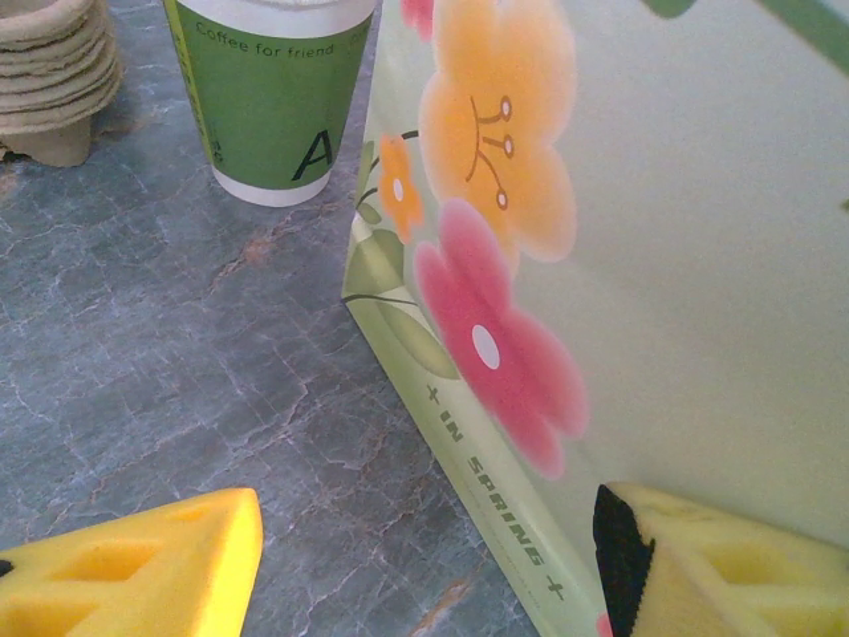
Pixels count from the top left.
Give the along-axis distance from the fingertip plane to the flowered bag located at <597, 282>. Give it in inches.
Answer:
0.6 in
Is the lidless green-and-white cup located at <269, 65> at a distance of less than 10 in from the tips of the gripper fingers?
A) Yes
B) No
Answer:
A
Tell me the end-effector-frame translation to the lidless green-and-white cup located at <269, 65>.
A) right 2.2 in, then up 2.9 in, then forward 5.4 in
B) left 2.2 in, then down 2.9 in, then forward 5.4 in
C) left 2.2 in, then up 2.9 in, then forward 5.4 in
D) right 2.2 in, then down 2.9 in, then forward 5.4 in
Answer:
C
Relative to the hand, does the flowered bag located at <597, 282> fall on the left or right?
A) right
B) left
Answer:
A
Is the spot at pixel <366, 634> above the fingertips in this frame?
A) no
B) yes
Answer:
A
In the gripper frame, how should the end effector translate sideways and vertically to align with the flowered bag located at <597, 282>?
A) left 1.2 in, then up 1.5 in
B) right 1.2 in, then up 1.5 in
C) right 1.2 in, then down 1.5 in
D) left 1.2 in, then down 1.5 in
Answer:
B
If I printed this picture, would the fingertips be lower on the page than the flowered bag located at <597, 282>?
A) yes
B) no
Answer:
A
